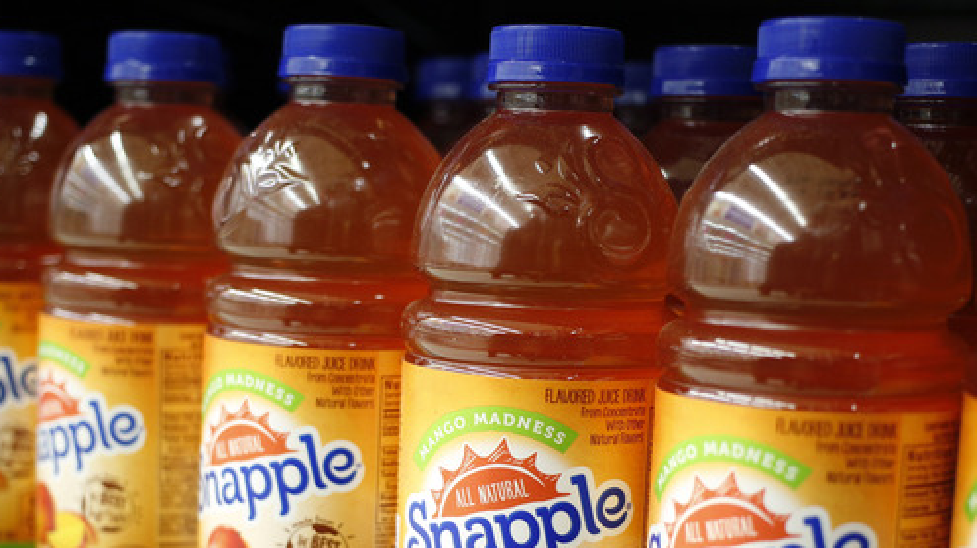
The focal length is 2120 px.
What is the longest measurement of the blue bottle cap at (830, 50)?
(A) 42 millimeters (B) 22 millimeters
(A) 42 millimeters
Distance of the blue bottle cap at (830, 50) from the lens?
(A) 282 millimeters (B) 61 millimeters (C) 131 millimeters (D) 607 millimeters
(D) 607 millimeters
